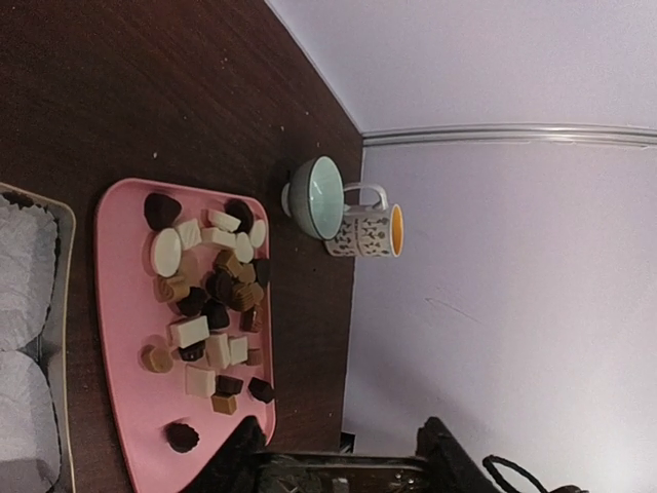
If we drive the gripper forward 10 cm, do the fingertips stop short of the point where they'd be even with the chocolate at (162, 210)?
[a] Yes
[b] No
a
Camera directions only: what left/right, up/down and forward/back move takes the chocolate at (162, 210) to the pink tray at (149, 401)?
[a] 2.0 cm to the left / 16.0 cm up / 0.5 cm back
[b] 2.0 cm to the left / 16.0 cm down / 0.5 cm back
b
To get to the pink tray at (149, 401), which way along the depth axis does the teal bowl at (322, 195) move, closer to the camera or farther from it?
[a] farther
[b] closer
b
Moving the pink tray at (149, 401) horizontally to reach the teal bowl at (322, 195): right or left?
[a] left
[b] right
b
